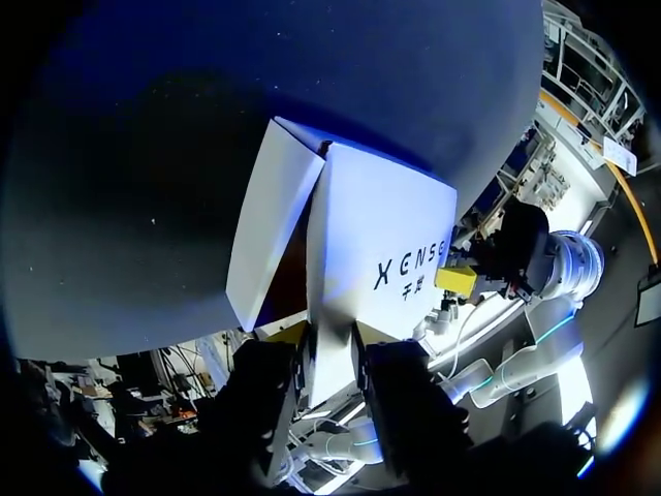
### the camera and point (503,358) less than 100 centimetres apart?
Nope

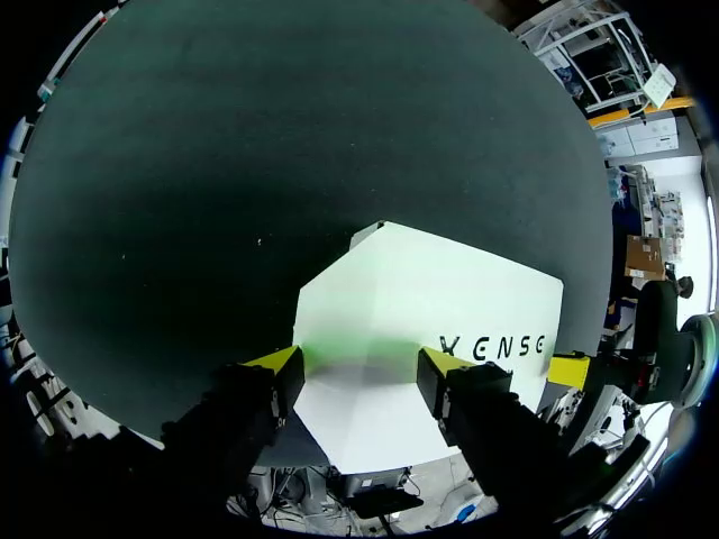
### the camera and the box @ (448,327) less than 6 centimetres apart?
Nope

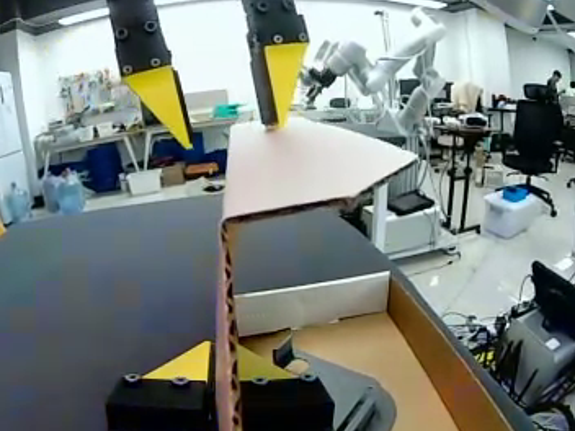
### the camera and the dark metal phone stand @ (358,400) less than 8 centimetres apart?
Nope

